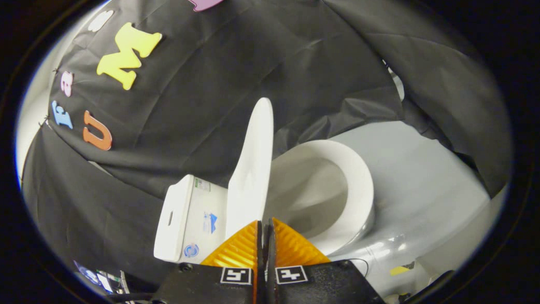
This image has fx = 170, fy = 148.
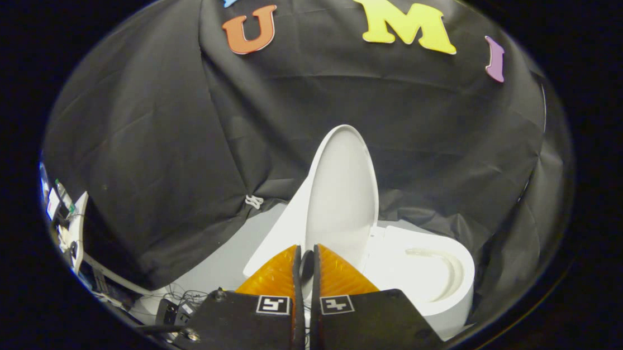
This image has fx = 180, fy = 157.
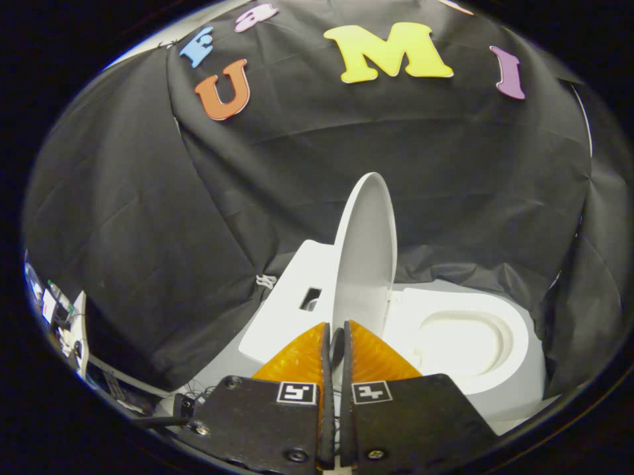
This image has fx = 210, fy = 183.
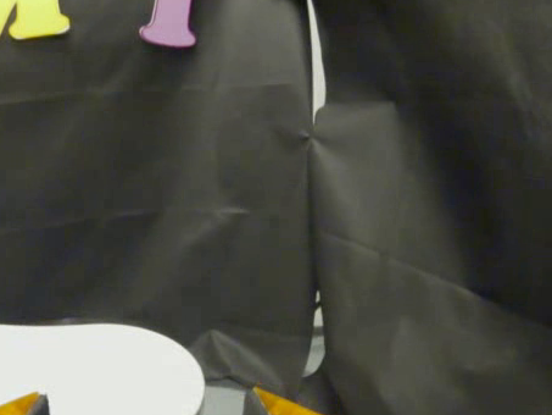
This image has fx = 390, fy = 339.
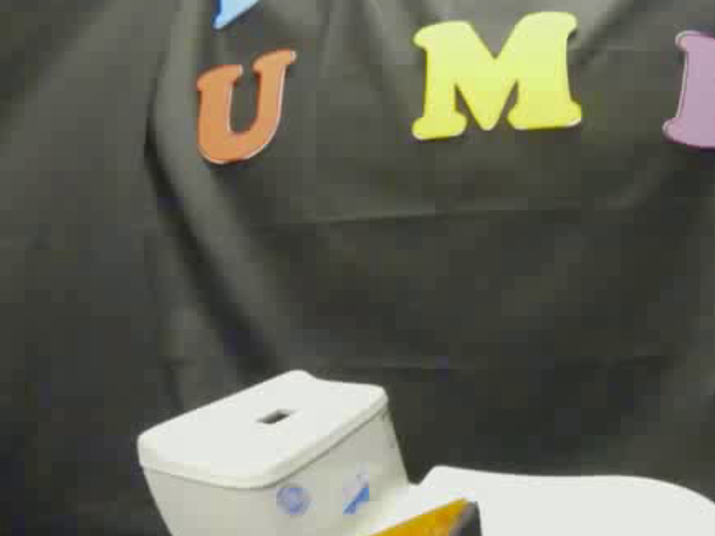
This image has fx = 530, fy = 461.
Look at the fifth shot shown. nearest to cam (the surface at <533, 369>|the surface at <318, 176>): the surface at <533, 369>
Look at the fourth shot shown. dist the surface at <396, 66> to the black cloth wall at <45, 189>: 0.938 m
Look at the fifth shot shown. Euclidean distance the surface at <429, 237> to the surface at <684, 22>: 0.861 m
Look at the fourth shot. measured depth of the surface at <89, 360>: 0.482 m
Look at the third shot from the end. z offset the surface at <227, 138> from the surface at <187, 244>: 0.431 m
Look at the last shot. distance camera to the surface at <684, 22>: 0.981 m
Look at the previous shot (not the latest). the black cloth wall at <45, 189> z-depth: 0.923 m
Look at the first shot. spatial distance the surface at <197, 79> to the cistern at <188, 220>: 0.709 m
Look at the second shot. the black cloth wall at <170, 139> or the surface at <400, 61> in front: the surface at <400, 61>
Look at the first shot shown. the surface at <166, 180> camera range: 1.146 m
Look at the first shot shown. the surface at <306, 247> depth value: 0.095 m
